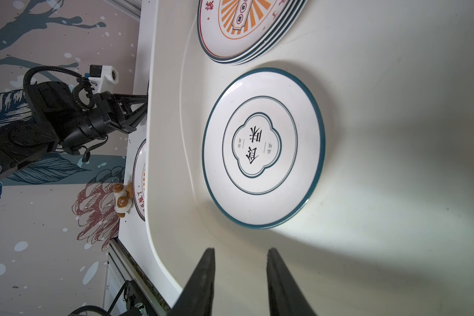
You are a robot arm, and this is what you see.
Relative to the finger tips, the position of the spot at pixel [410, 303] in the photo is lower.
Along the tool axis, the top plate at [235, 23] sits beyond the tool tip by 22.8cm.
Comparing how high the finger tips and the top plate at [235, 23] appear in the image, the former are lower.
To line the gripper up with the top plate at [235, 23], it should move 0.3cm left and 12.8cm up.
